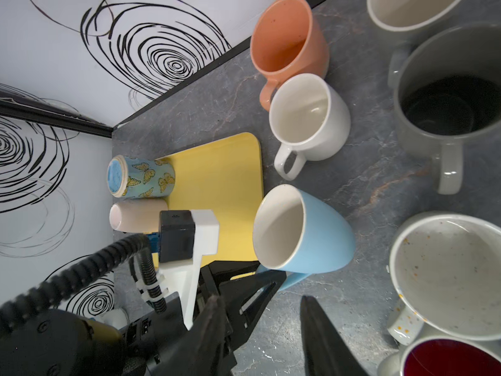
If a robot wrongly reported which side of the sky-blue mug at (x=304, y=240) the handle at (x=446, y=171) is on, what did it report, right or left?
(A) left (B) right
(A) left
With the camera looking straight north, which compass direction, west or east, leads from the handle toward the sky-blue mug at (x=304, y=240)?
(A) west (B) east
(A) west
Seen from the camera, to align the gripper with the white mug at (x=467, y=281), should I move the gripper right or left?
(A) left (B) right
(B) right
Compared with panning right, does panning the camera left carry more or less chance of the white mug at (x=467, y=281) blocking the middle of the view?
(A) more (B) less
(B) less
